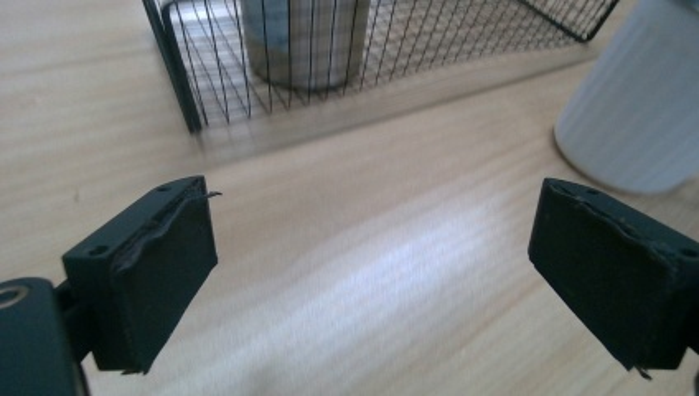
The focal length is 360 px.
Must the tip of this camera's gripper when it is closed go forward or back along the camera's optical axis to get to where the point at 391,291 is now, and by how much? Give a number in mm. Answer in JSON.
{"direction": "forward", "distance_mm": 60}

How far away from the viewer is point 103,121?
0.22 meters

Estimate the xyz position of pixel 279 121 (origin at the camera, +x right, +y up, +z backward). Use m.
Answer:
(-0.046, 0.050, -0.232)

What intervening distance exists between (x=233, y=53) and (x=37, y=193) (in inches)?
6.12

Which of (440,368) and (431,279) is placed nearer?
(440,368)

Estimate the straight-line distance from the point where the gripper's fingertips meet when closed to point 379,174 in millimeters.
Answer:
104

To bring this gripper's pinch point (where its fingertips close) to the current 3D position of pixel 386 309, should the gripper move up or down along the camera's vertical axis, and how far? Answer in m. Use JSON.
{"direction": "down", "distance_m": 0.049}

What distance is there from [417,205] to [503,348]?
0.272ft

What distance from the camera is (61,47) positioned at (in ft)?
0.84

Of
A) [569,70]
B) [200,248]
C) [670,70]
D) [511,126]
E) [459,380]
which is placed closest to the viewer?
[200,248]

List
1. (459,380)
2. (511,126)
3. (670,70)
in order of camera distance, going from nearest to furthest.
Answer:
(459,380)
(670,70)
(511,126)

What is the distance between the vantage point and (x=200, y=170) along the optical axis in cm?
20.2

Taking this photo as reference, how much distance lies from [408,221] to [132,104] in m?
0.19

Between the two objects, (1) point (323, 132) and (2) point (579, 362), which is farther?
(1) point (323, 132)

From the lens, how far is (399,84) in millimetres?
269

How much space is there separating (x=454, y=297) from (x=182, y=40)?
265 mm

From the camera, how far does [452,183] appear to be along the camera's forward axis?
0.706 ft

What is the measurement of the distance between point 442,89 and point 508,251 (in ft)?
0.45

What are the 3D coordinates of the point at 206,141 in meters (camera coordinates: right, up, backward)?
(-0.086, 0.035, -0.216)

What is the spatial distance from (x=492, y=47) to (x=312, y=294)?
27.5cm

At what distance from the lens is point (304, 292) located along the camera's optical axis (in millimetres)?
166

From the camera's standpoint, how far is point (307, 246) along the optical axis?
181mm

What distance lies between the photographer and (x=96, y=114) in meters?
0.22

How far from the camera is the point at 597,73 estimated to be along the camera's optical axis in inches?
8.23

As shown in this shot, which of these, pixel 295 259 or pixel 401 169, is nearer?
pixel 295 259

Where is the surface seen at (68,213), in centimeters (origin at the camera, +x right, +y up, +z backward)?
(-14.1, -0.8, -17.8)

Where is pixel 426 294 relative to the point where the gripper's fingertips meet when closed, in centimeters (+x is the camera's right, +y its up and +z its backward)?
(2.7, -4.4, -6.0)
